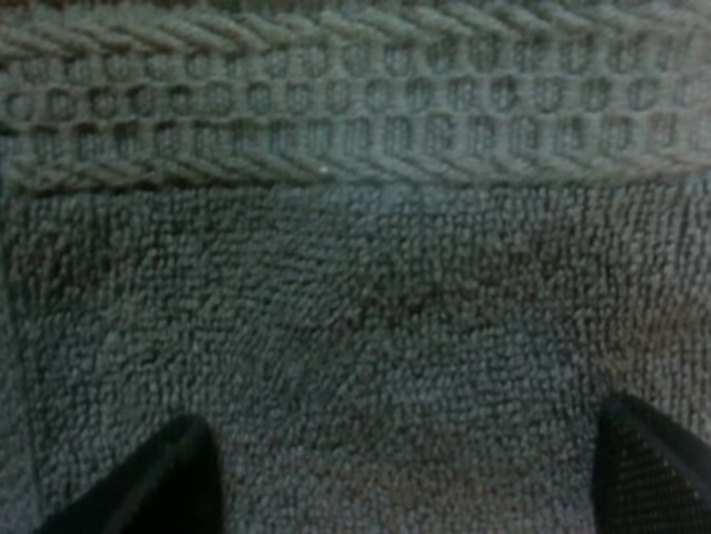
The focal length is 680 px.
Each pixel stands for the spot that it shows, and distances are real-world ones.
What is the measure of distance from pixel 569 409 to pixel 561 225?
1.41 inches

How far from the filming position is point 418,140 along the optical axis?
0.119 meters

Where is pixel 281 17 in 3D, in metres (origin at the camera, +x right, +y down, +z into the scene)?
(-0.015, -0.044, 0.116)

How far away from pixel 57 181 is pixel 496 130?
0.077 meters

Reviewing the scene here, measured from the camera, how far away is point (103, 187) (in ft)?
0.390

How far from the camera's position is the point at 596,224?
123mm

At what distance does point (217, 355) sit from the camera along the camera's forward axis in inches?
4.96

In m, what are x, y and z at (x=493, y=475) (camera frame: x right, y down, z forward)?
(0.024, 0.038, 0.132)

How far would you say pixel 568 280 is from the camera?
12.5cm

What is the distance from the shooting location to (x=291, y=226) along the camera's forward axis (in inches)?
4.79

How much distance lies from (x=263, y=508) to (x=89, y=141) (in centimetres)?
7.5

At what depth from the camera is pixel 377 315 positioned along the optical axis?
125mm

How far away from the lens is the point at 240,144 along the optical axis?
0.119 m

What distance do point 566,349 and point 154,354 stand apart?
77 millimetres

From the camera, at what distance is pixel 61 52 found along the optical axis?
11.4 cm

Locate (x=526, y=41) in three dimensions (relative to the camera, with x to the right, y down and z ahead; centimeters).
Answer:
(2.7, -4.1, 11.7)

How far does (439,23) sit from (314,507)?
93 mm

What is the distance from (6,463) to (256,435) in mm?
47
